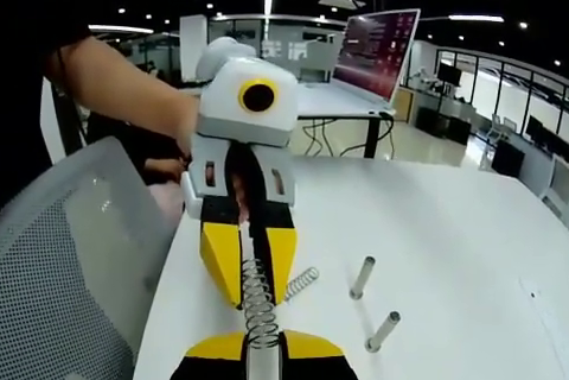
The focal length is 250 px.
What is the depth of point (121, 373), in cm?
20.5
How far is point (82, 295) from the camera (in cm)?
20.0
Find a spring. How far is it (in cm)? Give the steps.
Location: (262, 335)
Edge pixels: (243, 305), (273, 302)
Apparent size = √((273 − 243)² + (305 − 302)²) = 30 px
Physical size ≈ 1.6 cm
Distance from the camera = focal length × physical size ÷ apparent size = 250 × 1.6 ÷ 30 = 13.3 cm
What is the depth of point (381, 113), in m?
0.414
